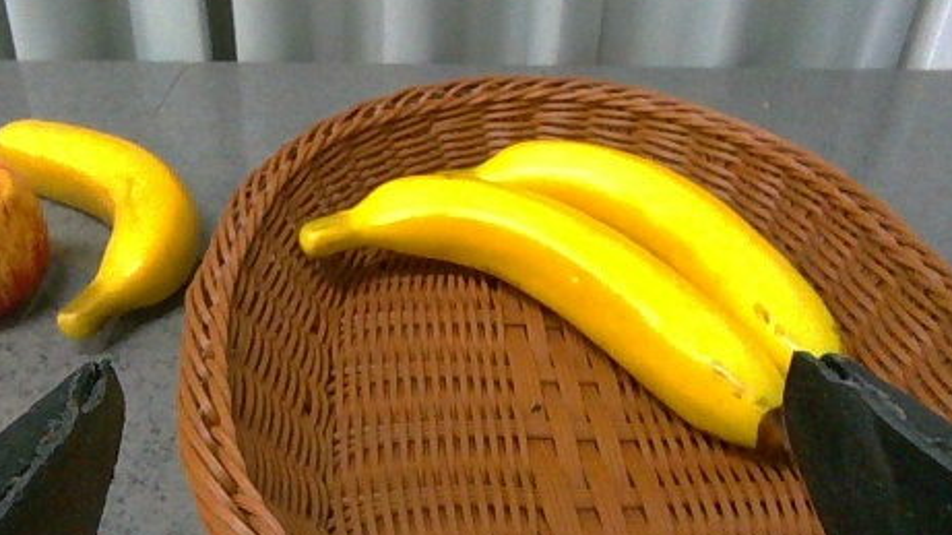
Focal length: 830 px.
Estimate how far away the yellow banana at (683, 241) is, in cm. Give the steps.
Actual size ~ 16.5 cm
Opposite edges: (527, 141), (841, 343)
Size in pixels = sqrt((841 - 527)**2 + (343 - 141)**2) = 373 px
Depth = focal length * actual size / size in pixels = 830 * 16.5 / 373 = 36.7 cm
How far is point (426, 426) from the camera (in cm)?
29.6
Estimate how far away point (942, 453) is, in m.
0.076
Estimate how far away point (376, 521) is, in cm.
26.0
